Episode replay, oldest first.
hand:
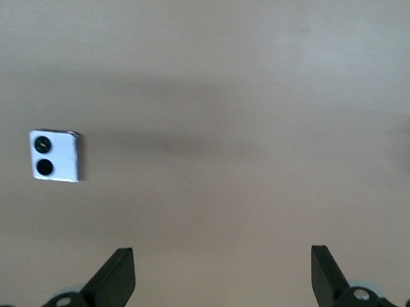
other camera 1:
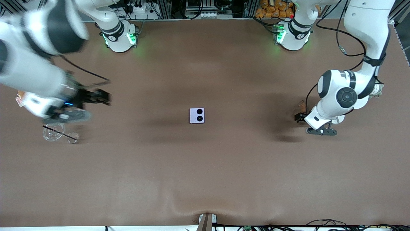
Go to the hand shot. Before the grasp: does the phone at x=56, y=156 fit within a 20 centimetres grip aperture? yep
